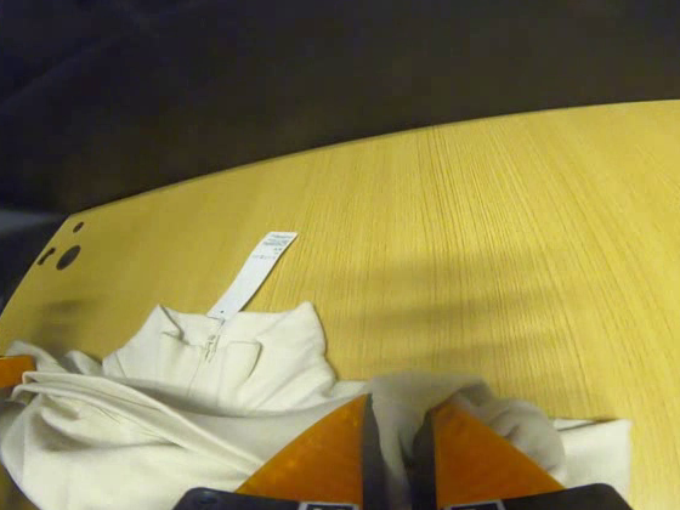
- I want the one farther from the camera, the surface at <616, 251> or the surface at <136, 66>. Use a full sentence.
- As for the surface at <616, 251> and the surface at <136, 66>, the farther away is the surface at <136, 66>.
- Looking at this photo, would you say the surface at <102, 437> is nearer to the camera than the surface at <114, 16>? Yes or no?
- Yes
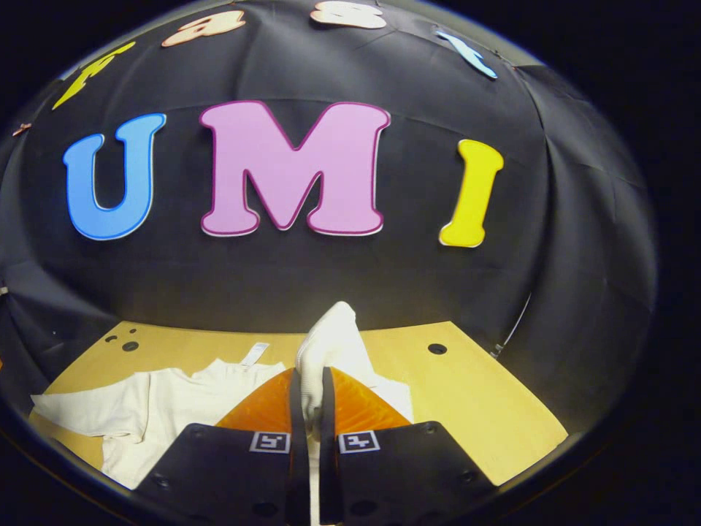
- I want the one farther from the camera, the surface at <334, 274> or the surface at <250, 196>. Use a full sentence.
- As for the surface at <334, 274> and the surface at <250, 196>, the farther away is the surface at <334, 274>.
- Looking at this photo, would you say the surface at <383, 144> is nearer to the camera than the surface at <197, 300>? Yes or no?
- Yes
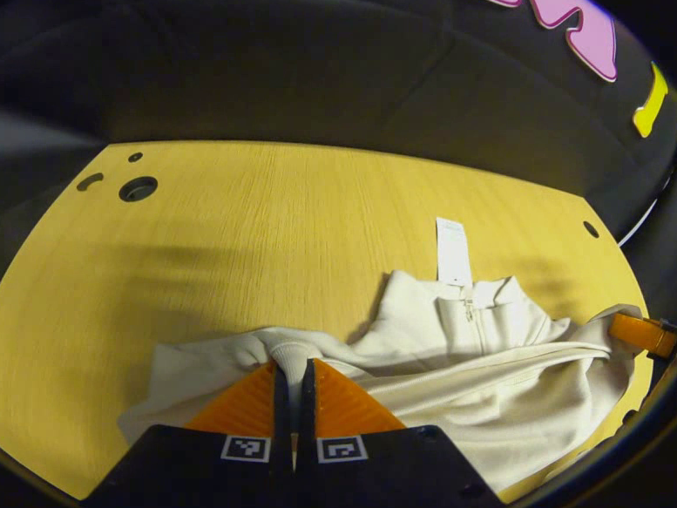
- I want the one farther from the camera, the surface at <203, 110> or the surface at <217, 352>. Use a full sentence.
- As for the surface at <203, 110> and the surface at <217, 352>, the farther away is the surface at <203, 110>.
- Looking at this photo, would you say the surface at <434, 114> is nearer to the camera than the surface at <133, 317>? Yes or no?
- No
